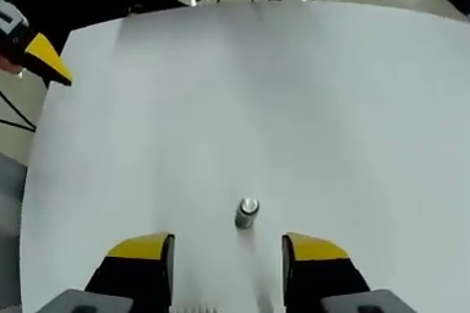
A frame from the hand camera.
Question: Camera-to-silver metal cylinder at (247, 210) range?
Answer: Roughly 17.5 centimeters

